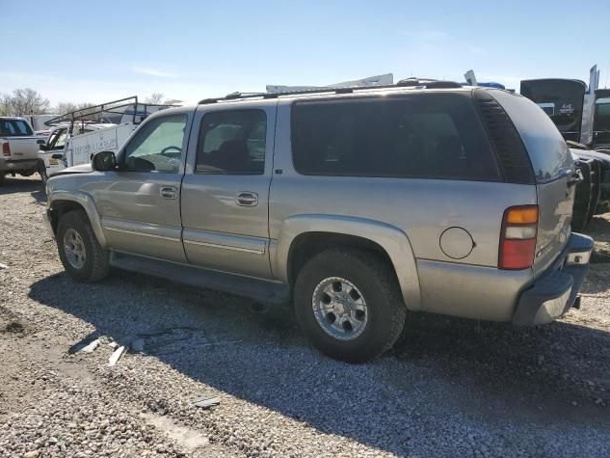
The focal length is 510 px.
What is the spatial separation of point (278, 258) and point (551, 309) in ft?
6.14

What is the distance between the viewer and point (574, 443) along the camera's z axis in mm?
2748

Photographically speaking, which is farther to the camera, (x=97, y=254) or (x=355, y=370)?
(x=97, y=254)

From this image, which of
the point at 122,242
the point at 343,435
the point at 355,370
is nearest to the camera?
the point at 343,435

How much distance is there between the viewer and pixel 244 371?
3.59 metres

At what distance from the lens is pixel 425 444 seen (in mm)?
2738

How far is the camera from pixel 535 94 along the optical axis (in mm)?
15612

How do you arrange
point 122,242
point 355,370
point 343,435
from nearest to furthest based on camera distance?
1. point 343,435
2. point 355,370
3. point 122,242

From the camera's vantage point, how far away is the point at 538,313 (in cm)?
299

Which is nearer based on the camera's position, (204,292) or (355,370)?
(355,370)

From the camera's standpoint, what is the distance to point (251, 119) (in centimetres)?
407

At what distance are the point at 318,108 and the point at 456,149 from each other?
1100mm

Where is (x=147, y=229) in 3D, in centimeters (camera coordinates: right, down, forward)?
(-145, 0, 471)

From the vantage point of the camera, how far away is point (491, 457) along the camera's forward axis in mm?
2623

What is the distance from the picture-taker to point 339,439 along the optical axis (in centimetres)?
280

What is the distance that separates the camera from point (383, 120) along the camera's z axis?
341 centimetres

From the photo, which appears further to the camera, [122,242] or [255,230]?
[122,242]

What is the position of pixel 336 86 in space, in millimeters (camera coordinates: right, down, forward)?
(333, -1496, 5342)

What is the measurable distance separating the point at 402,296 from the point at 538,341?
1.37 metres

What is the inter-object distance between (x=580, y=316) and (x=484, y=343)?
1170 millimetres

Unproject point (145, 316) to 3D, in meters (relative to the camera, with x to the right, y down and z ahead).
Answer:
(-1.45, 0.80, 4.63)

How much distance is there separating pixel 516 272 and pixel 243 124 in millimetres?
2346

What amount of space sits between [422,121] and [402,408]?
179 cm
